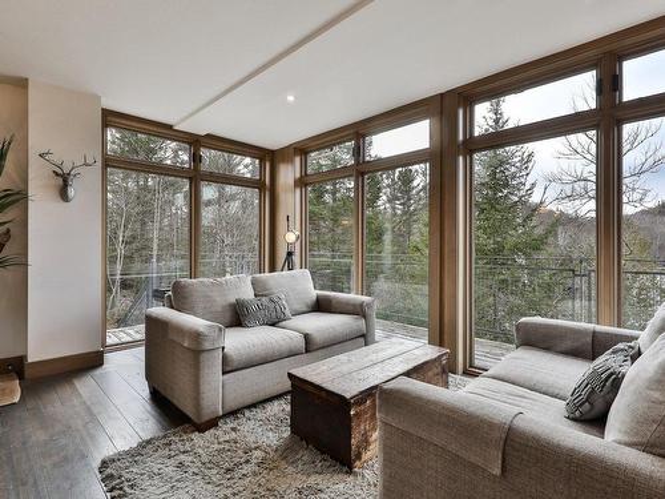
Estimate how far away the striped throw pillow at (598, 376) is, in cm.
135.9
